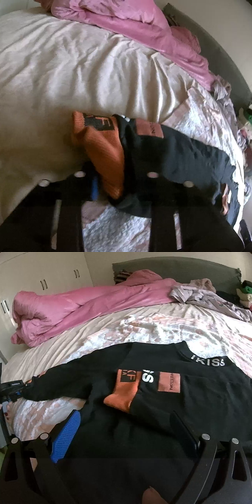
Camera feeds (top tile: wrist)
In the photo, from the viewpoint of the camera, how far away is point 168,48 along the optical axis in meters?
0.509

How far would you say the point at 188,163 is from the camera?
16.0 cm

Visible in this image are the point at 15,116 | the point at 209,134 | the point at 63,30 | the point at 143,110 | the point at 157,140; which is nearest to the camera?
the point at 15,116

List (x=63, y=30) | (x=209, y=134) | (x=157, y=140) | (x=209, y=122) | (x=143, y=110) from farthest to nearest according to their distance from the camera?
(x=209, y=122) → (x=209, y=134) → (x=63, y=30) → (x=143, y=110) → (x=157, y=140)

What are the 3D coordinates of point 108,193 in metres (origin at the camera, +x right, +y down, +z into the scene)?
(-0.013, 0.055, 0.085)

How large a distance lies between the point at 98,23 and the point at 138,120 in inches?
17.41

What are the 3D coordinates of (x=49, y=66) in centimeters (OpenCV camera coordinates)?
(-11.6, -9.3, 14.0)

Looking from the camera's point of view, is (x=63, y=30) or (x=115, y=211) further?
(x=63, y=30)

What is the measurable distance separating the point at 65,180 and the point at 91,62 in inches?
7.74

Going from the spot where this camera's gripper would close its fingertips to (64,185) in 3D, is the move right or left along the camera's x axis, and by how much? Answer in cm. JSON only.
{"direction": "left", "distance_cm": 2.7}

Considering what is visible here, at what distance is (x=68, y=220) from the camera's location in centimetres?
3.8

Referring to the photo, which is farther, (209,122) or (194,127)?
(209,122)

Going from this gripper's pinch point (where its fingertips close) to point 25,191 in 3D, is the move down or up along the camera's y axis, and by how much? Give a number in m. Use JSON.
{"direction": "down", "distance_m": 0.024}

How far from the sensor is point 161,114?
206 millimetres

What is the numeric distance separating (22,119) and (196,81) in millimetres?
833

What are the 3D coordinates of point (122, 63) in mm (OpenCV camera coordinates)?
(-6, -138, 240)

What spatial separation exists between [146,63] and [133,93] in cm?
18.6

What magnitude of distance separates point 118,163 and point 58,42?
26.2 centimetres

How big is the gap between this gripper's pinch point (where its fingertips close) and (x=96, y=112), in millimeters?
56

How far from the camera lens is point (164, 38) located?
479 millimetres

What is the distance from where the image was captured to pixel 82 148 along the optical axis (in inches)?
4.38

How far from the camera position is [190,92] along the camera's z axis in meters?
0.389

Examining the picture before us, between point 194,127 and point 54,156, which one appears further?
point 194,127

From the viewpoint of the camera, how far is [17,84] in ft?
0.324

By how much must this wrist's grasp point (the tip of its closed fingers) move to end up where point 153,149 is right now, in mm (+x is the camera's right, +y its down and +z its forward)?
(44, -5, 5)

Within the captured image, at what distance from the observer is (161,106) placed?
21.6 centimetres

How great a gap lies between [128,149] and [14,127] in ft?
0.397
